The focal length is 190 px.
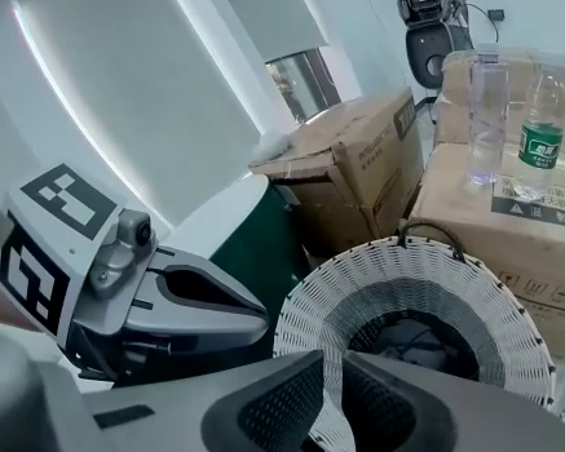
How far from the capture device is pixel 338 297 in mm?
431

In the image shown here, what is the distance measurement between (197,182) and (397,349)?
3.794 feet

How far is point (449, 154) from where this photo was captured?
1.102 feet

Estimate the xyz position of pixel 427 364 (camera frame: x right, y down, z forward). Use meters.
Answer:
(0.323, 0.323, 0.300)

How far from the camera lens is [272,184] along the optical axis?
2.342ft

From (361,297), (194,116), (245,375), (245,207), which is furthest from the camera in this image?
(194,116)

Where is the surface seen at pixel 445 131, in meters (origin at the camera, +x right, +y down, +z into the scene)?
(0.389, -0.264, 0.372)

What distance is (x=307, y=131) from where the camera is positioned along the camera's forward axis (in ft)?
2.652

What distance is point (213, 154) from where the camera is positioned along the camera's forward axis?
110.6cm

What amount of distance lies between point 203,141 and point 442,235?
1.169m

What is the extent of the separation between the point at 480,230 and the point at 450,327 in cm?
30.5

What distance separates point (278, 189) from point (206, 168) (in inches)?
22.91

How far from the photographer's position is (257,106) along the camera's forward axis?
109.4 cm

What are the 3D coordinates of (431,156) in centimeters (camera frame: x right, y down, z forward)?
(33.1, -17.7, 36.7)

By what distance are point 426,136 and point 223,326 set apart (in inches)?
72.98

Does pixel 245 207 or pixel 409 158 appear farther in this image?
pixel 409 158

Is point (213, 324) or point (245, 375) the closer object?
point (245, 375)

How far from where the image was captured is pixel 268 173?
2.327 ft

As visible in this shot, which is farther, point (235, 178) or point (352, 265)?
point (235, 178)

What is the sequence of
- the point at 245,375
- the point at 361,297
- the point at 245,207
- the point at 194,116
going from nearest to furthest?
the point at 245,375 < the point at 361,297 < the point at 245,207 < the point at 194,116

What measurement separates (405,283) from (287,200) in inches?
20.08

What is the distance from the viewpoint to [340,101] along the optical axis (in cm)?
153.9

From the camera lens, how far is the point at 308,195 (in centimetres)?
63.7
